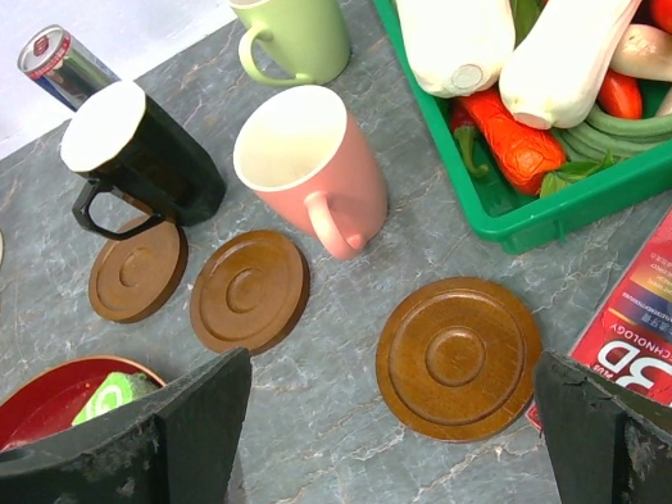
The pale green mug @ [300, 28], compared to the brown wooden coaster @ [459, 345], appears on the left side in the image.
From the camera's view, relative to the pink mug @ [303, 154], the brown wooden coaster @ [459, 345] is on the right.
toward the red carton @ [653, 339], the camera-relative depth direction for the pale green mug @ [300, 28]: closer
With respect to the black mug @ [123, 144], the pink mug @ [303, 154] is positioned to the right in the frame.
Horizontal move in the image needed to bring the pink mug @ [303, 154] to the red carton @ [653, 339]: right.
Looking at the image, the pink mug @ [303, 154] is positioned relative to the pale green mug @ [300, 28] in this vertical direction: down.
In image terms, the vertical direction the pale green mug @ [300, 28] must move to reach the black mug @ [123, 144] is down.
